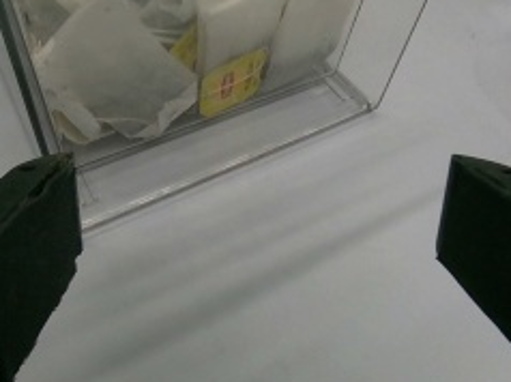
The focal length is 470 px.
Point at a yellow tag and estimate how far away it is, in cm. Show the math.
Pixel: (232, 82)
Endpoints: (201, 99), (262, 68)
Span in pixels = sqrt((262 - 201)**2 + (99 - 68)**2) = 68 px
Physical span ~ 3.1 cm
Distance from the camera = focal length * physical span / span in pixels = 470 * 3.1 / 68 = 21.4 cm
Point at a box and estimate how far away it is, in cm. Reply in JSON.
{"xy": [200, 18], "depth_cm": 16.9}
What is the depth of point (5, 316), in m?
0.07
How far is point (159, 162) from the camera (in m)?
0.20
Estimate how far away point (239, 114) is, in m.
0.22
